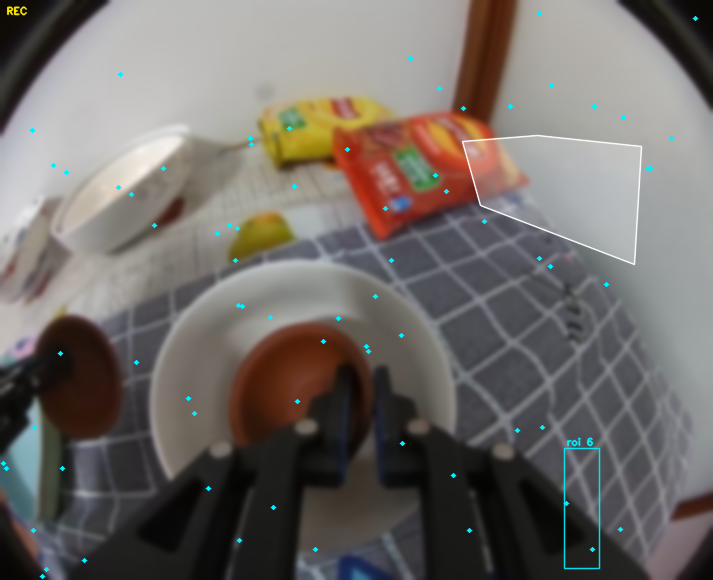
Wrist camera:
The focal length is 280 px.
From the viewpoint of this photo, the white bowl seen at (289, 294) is 129 millimetres away.
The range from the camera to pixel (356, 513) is 80 millimetres.
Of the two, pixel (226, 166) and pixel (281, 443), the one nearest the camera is pixel (281, 443).
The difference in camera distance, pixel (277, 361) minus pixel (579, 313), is -52 millimetres.
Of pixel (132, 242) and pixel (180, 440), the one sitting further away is pixel (132, 242).
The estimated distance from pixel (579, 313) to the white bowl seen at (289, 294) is 210 millimetres.
